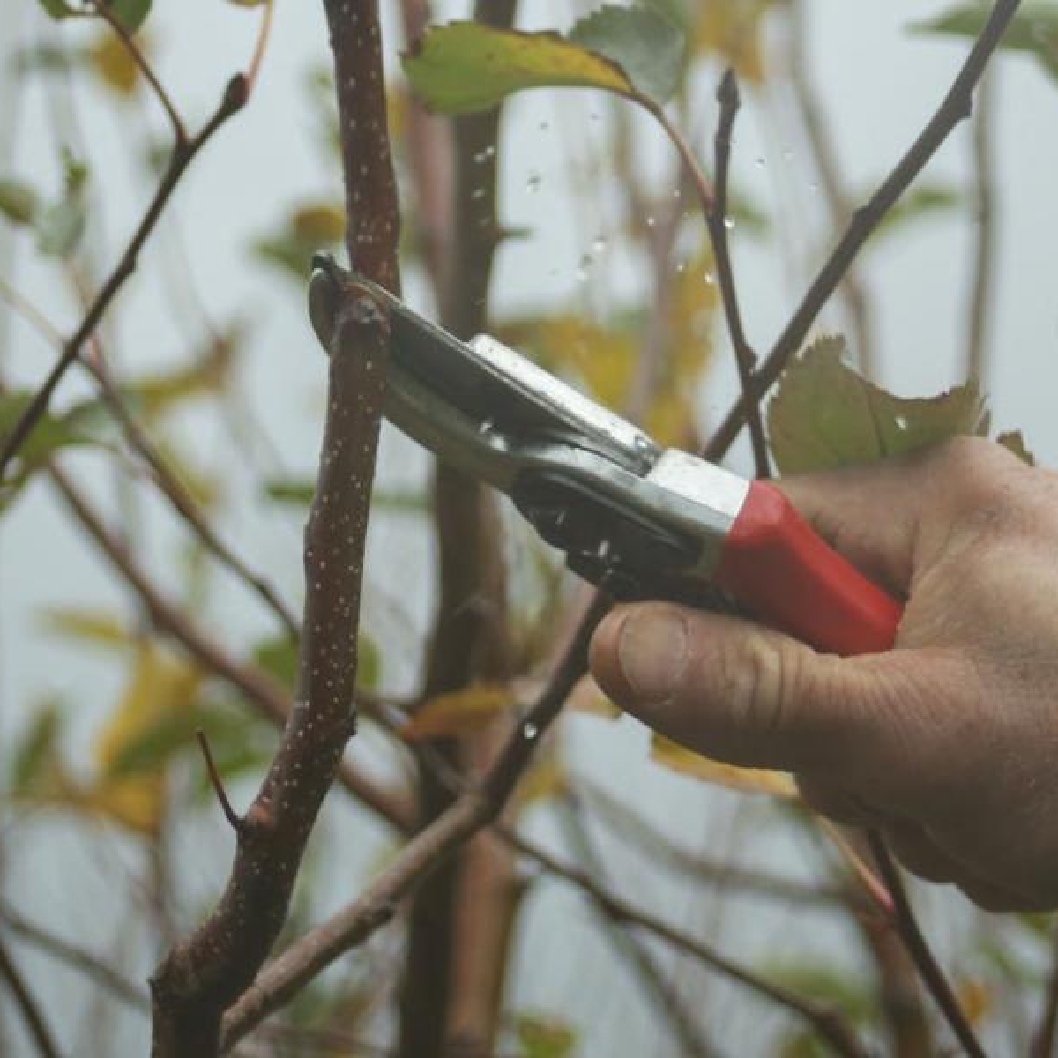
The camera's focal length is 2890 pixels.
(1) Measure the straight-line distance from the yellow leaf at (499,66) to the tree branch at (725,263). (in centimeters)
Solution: approx. 5 centimeters
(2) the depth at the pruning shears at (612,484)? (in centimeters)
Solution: approx. 49 centimeters
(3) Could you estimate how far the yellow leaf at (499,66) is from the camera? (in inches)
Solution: approx. 20 inches
